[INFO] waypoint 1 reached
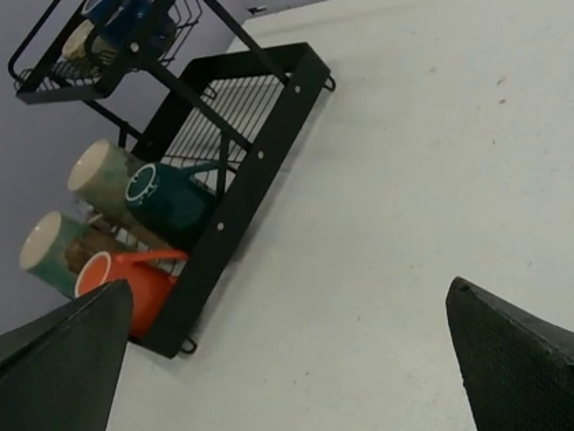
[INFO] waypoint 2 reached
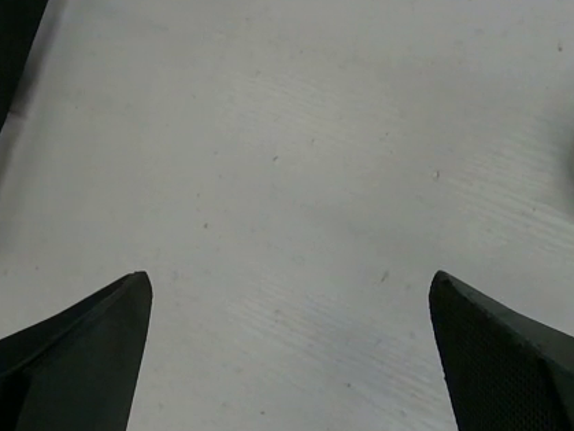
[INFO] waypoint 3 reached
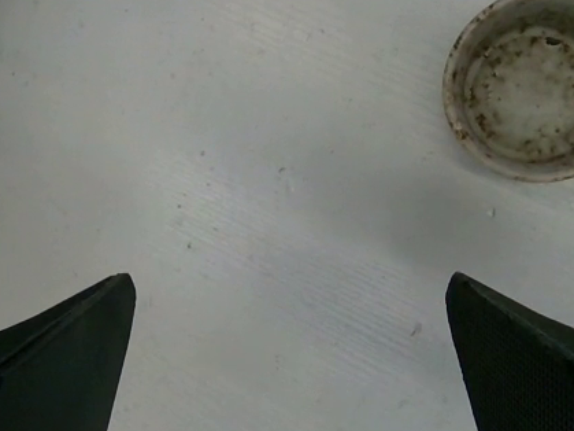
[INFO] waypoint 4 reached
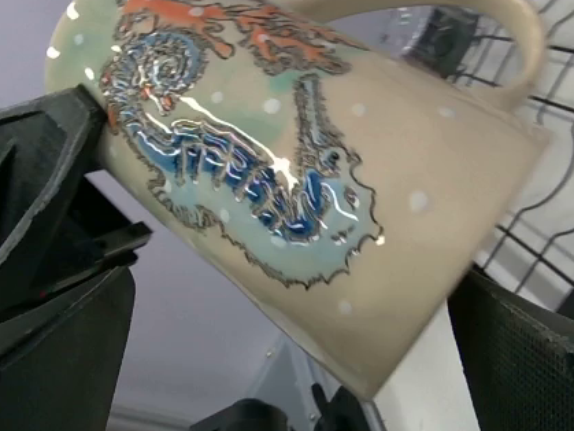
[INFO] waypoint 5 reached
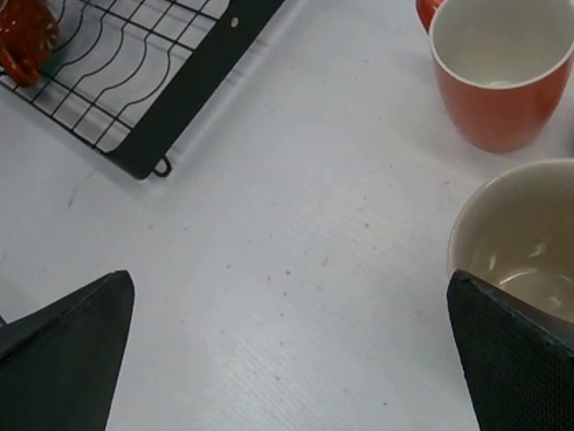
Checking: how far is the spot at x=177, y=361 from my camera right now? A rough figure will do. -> 0.41 m
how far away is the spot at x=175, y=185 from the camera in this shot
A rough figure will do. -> 0.47 m
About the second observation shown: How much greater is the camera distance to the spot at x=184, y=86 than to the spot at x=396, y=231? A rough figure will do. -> 0.06 m
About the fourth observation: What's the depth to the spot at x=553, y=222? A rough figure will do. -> 0.36 m
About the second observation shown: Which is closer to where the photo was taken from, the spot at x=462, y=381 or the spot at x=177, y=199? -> The spot at x=462, y=381
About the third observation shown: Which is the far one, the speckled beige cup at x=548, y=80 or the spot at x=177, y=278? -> The spot at x=177, y=278
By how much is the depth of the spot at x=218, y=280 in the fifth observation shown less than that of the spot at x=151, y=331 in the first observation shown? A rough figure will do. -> 0.13 m
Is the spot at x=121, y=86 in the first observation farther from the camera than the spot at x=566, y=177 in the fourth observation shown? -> Yes
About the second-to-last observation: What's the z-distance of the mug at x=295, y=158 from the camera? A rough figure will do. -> 0.13 m
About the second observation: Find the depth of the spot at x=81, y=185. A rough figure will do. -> 0.40 m
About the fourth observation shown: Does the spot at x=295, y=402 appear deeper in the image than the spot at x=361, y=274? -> Yes
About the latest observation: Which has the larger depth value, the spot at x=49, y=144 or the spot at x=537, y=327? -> The spot at x=49, y=144
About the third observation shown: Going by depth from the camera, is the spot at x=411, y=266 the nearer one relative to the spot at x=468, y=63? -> No
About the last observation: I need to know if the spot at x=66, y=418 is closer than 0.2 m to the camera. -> Yes
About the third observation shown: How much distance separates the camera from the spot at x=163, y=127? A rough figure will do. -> 0.29 m
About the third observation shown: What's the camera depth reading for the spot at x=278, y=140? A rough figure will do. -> 0.27 m
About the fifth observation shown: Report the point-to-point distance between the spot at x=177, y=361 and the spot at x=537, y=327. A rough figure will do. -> 0.35 m
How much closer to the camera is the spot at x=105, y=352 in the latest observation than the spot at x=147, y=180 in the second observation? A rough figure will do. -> 0.25 m
